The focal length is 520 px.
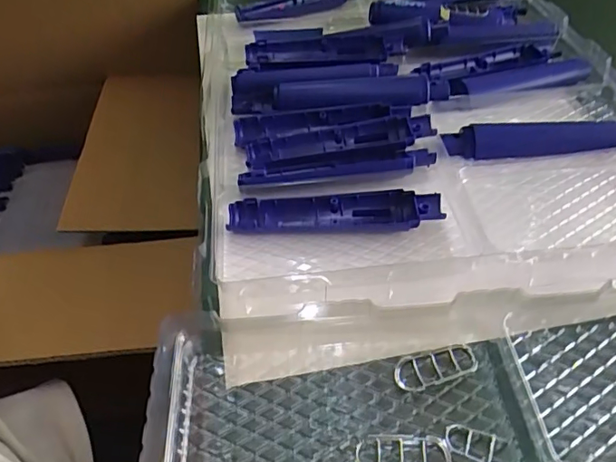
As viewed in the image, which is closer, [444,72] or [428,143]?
[428,143]

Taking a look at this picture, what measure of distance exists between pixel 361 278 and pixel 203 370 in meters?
0.124

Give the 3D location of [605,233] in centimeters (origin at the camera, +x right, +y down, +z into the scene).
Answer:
(22.8, 0.2, 39.6)

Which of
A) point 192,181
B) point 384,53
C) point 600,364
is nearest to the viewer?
point 600,364

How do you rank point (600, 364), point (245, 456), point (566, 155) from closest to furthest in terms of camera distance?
point (245, 456) < point (600, 364) < point (566, 155)

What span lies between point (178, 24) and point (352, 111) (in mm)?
415

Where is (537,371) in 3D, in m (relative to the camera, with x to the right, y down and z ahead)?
(0.143, 0.088, 0.322)

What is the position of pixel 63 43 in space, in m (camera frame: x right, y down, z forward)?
(-0.394, -0.303, 0.833)

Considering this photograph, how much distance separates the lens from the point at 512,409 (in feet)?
1.006

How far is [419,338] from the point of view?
339 mm

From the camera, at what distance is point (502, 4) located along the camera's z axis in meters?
0.664

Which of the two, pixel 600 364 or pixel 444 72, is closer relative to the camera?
pixel 600 364

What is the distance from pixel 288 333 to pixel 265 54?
1.075 feet

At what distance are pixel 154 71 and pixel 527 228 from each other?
0.668 m

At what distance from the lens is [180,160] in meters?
0.895

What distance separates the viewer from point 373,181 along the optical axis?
17.15 inches

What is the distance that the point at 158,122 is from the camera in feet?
2.907

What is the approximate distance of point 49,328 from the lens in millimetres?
515

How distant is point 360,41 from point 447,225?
0.249m

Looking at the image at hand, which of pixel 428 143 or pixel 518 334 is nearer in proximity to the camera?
pixel 518 334

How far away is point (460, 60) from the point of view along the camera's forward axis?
1.861 feet

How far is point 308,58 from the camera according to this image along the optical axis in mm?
548

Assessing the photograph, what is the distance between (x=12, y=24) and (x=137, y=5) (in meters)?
0.220
